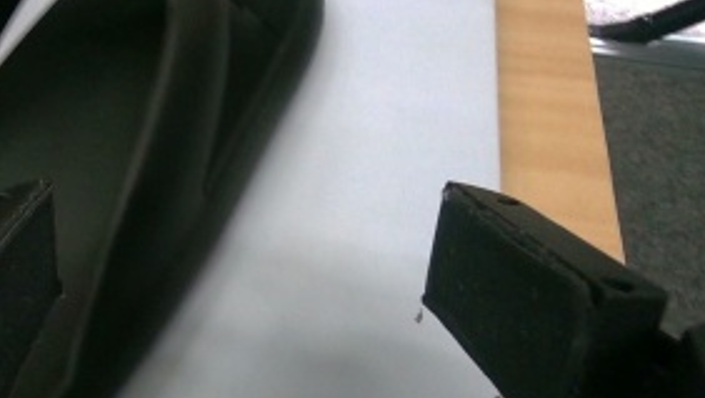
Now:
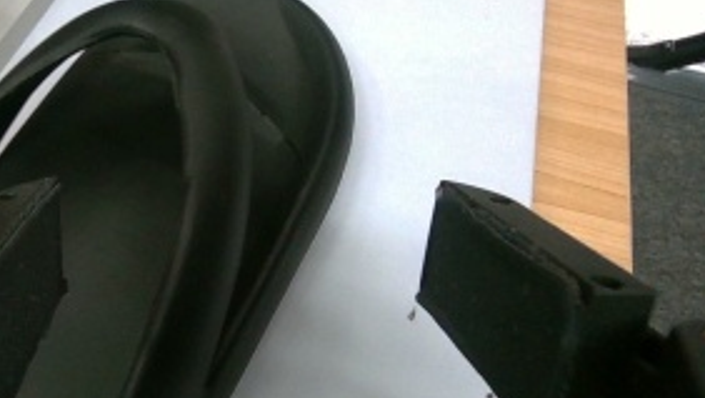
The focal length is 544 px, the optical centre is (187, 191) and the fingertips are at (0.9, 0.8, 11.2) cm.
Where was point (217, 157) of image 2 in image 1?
[198, 20]
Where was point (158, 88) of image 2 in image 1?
[146, 3]
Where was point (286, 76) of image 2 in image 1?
out of view
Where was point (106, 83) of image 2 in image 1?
[99, 3]
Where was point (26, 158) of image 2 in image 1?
[25, 64]
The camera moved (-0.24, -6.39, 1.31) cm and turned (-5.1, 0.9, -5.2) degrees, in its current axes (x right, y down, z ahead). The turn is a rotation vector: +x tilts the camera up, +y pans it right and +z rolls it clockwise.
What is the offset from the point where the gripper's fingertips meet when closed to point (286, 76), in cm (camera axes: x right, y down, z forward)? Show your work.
In image 1: out of view, so can't triangulate
Estimated depth ≈ 20.8 cm
Right of the camera = (x − centre x) × depth ÷ focal length = (286 − 187) × 20.8 ÷ 544 = 3.8 cm
Down from the camera = (y − centre y) × depth ÷ focal length = (76 − 191) × 20.8 ÷ 544 = -4.4 cm
From the fingertips = (right, down, depth) − fingertips = (3.8, -4.4, 20.8) − (0.9, 0.8, 11.2) = (2.9, -5.2, 9.6) cm
Would the fingertips close on that exact spot? no
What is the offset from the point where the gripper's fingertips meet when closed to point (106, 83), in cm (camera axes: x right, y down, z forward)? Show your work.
In image 1: (99, 3)
Lens distortion: small
Corrected for the turn = (99, 3) rotated by (5.1, -0.9, 5.2) degrees = (107, -62)
Shift in y = -62 − 83 = -145 px
Pixels from centre = -62 − 191 = -253 px
Depth = (focal length × move down − pixels from centre × move ahead) ÷ shift = (544 × (-6.39) − (-253) × 1.31) ÷ (-145) = (-3476.16 − (-331.43)) ÷ (-145) = -3144.73 ÷ (-145) = 21.7 cm
Right of the camera = (x − centre x) × depth ÷ focal length = (106 − 187) × 21.7 ÷ 544 = -3.2 cm
Down from the camera = (y − centre y) × depth ÷ focal length = (83 − 191) × 21.7 ÷ 544 = -4.3 cm
From the fingertips = (right, down, depth) − fingertips = (-3.2, -4.3, 21.7) − (0.9, 0.8, 11.2) = (-4.1, -5.1, 10.5) cm
Would the fingertips close on that exact spot? no
